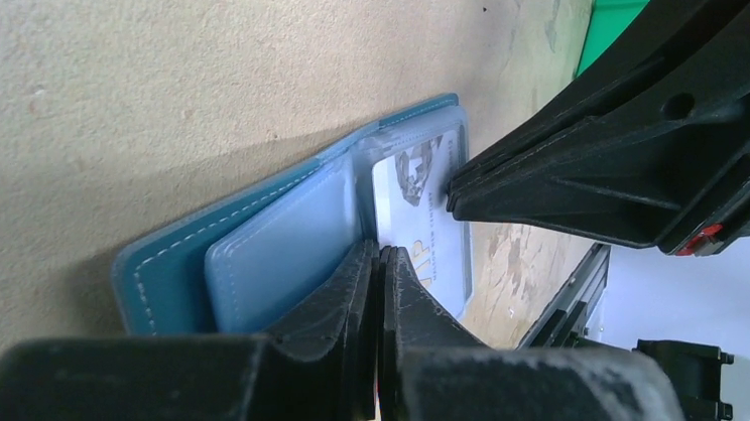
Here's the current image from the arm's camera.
Only counting the approach direction, the white credit card marked VIP is forward of the fingertip plane by 1.4 cm.
The side of the gripper that the white credit card marked VIP is on is the right.
